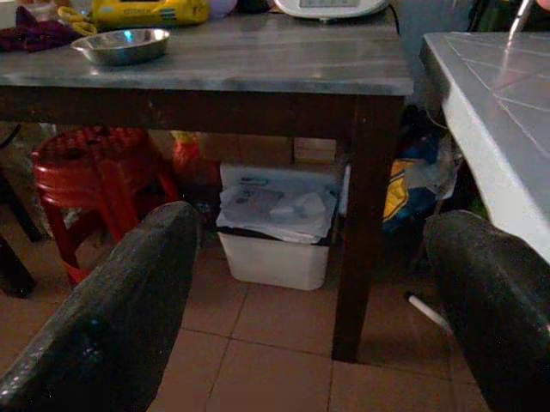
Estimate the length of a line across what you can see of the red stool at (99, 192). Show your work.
Physical span ≈ 32.9 cm
Edges: (48, 218), (161, 162)
Span in the image = √((161 - 48)² + (218 - 162)²) = 126 px
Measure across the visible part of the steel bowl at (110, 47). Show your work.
Physical span ≈ 13.5 cm
Edges: (77, 49), (166, 45)
Span in the image = √((166 - 77)² + (49 - 45)²) = 89 px
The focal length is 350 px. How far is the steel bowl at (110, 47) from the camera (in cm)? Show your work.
Depth = focal length · physical span / span in the image = 350 · 13.5 / 89 = 53.1 cm
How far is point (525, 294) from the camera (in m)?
0.062
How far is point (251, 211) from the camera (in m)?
0.953
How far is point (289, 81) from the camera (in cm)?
45.2
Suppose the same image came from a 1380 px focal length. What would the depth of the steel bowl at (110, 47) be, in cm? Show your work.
Depth = focal length · physical span / span in the image = 1380 · 13.5 / 89 = 209.3 cm
